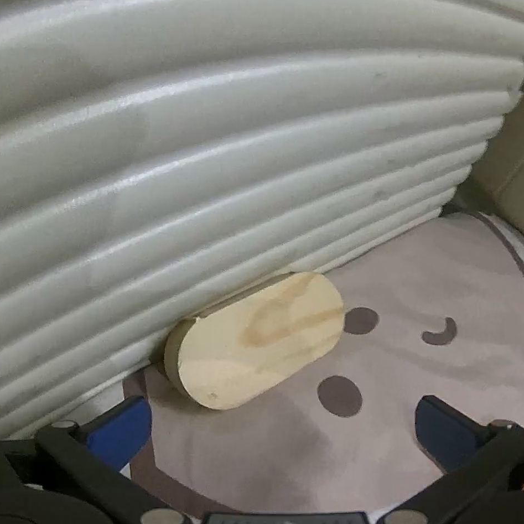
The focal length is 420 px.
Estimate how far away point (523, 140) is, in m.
0.30
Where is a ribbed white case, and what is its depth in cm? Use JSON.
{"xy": [175, 121], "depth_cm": 9.6}
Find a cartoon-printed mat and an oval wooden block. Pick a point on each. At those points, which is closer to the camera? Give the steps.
Cartoon-printed mat: at (478, 288), depth: about 28.2 cm
Oval wooden block: at (257, 348), depth: about 19.0 cm
Comparison: 19.0 < 28.2
Closer to the camera: oval wooden block
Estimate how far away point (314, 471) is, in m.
0.18
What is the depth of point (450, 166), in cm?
25.0
